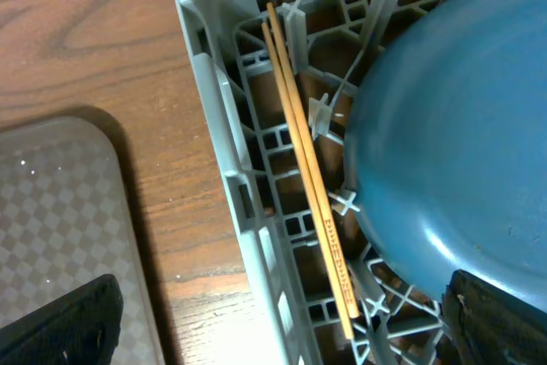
Prompt: Please give the horizontal and the vertical move that line up the jaws with the light blue bowl @ x=475, y=153. (Unit: inches)
Response: 4 in to the right and 1 in up

Prompt: Robot, how far forward along the gripper's pointing direction is the light blue bowl @ x=475, y=153 from your fingertips? (Unit: inches)
Response: 3 in

